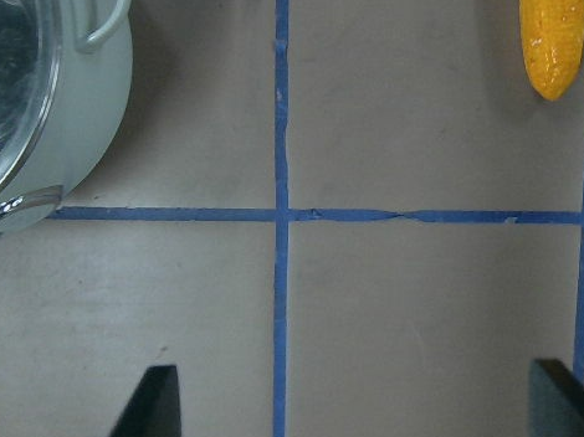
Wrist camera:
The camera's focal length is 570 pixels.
**Question:** What left-right and up-down translation of the end effector aligns it with the pot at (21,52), leaving depth alone?
Options: 8.4 inches right, 4.6 inches up | 8.4 inches right, 4.6 inches down | 8.4 inches left, 4.6 inches down | 8.4 inches left, 4.6 inches up
**Answer:** 8.4 inches left, 4.6 inches up

**Question:** Depth estimate for the pot, please.
Options: 3.2 inches | 5.4 inches | 15.7 inches | 9.3 inches
**Answer:** 15.7 inches

